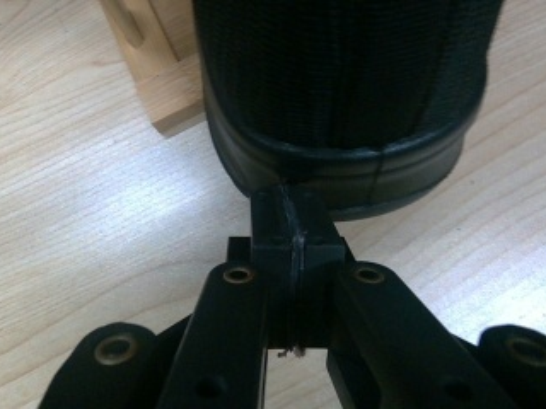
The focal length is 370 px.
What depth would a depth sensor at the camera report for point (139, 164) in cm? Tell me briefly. The camera is separated from point (139, 164) by 15.3 cm.
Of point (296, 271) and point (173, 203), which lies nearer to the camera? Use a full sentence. Of point (173, 203) and point (296, 271), the one nearer the lens is point (296, 271).
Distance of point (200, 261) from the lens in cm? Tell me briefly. By my estimate, point (200, 261) is 14.4 cm from the camera.
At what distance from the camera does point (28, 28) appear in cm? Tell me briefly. The scene depth at point (28, 28) is 16.9 cm.
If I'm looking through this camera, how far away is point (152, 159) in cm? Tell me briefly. The distance from the camera to point (152, 159) is 15.3 cm.
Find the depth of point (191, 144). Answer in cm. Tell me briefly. Point (191, 144) is at a depth of 15.4 cm.
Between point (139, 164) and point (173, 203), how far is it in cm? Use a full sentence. Taking depth into account, point (173, 203) and point (139, 164) are 2.3 cm apart.
